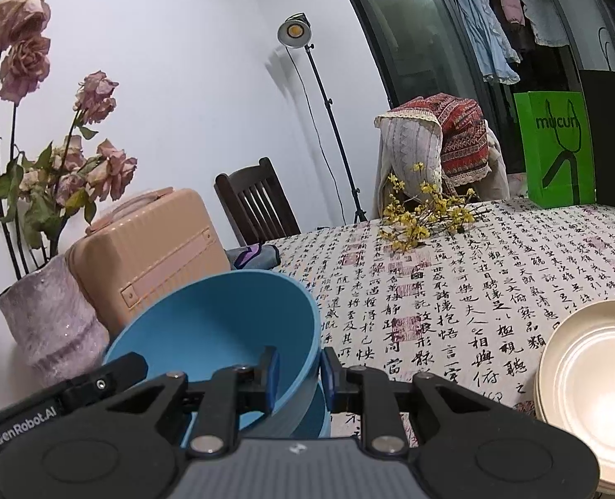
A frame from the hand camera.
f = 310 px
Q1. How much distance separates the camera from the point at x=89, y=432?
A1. 4.6 cm

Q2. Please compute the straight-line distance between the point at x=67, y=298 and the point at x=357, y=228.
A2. 66.8 cm

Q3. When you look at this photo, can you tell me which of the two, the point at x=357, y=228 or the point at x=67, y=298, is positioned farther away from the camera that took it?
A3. the point at x=357, y=228

